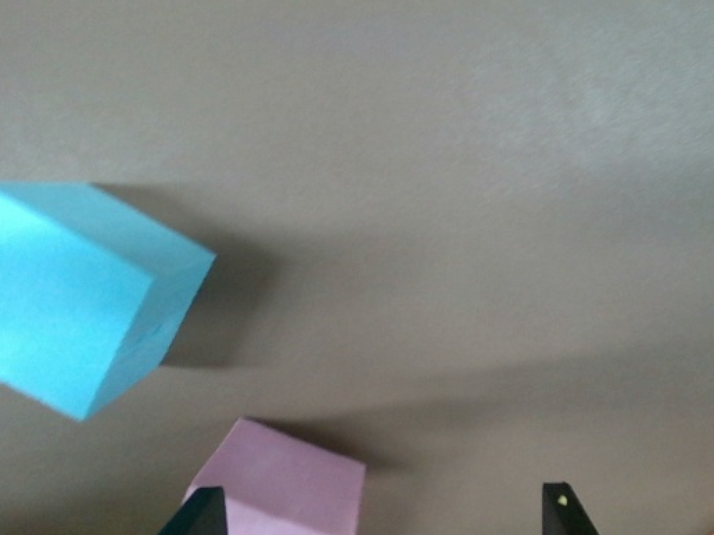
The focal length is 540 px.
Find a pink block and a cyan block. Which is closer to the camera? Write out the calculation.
Pink block: pixel (290, 491), depth ≈ 21.4 cm
Cyan block: pixel (88, 286), depth ≈ 17.3 cm
Depths: 17.3 < 21.4
Answer: cyan block
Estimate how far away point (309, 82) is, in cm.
21.7
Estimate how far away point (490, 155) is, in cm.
22.6
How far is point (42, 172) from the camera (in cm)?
22.1
